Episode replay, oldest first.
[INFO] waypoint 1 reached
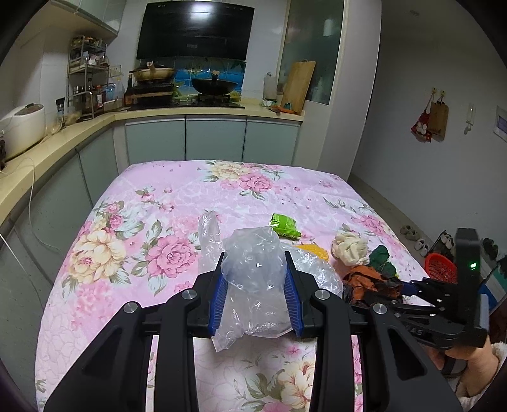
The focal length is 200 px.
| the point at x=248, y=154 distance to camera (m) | 1.23 |
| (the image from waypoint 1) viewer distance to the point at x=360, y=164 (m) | 2.29 |
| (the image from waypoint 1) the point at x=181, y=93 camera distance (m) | 1.30 |
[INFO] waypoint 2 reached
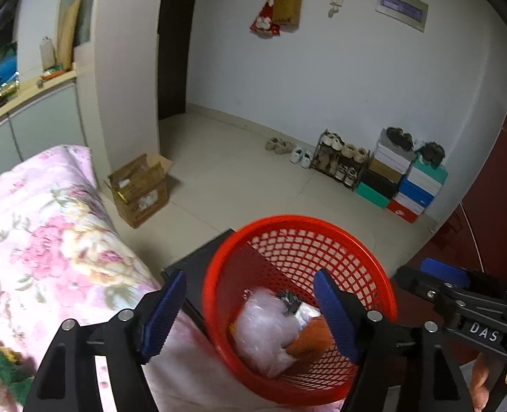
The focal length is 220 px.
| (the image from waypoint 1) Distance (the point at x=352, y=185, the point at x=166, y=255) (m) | 2.54 |
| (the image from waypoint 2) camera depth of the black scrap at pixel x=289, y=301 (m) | 0.30 |
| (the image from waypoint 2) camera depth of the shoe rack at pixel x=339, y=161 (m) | 1.52 |
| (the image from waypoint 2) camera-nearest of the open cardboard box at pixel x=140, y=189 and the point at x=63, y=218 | point at x=63, y=218 |
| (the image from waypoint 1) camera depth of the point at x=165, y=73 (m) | 0.91 |
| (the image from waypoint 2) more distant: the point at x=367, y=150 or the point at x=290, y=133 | point at x=290, y=133 |
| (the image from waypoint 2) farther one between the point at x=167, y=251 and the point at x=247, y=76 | point at x=247, y=76 |
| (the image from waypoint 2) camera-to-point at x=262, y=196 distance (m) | 1.32 |
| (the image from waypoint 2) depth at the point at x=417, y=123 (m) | 1.21 |
